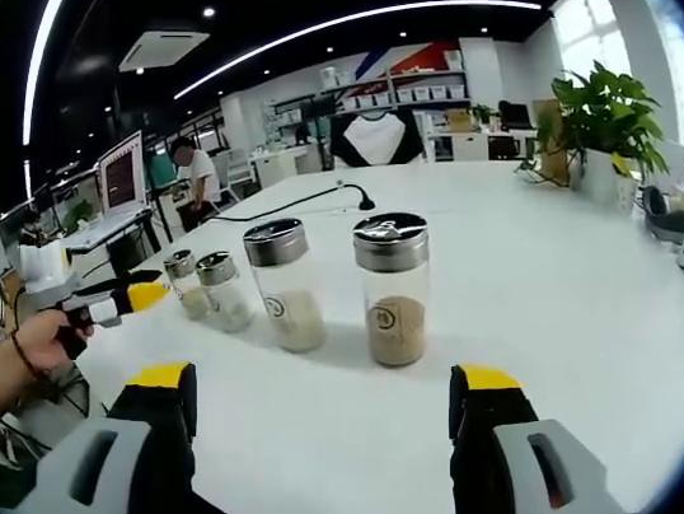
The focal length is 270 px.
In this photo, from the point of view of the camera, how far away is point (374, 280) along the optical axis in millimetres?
181

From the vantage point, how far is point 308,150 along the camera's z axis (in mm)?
3990

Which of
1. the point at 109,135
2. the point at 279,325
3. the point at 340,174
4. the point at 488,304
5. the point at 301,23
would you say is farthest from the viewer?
the point at 301,23

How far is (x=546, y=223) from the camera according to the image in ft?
1.297

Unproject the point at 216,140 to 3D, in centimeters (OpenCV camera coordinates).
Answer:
(-295.5, -277.7, 545.9)

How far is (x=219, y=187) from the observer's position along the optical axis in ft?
7.689

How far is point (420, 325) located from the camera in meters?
0.201

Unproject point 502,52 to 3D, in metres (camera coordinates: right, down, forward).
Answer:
(3.108, -3.713, 3.201)

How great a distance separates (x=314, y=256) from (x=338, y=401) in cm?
27.4

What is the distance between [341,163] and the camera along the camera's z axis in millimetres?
1295

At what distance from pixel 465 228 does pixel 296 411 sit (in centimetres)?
39.3

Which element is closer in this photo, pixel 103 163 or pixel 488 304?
pixel 488 304

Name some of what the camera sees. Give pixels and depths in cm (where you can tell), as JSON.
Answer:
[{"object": "short bottles", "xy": [221, 289], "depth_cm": 26.7}, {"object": "standing person", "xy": [192, 178]}]

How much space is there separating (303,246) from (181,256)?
0.191m

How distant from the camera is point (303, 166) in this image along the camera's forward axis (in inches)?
152.31

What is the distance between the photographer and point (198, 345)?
275 mm

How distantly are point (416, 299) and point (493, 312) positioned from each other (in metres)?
0.128

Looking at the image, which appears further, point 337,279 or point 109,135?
point 109,135
